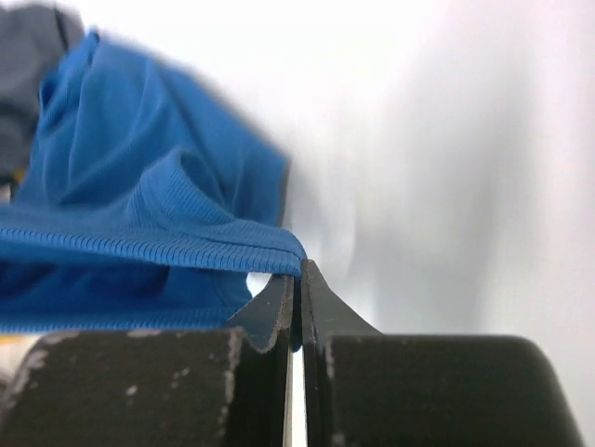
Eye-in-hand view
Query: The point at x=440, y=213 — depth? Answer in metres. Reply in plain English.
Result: It's roughly 0.175 meters from the lens.
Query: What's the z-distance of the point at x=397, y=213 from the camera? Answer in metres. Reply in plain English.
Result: About 0.187 meters.
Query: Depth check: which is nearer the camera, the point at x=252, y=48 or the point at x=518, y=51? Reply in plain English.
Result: The nearer one is the point at x=518, y=51.
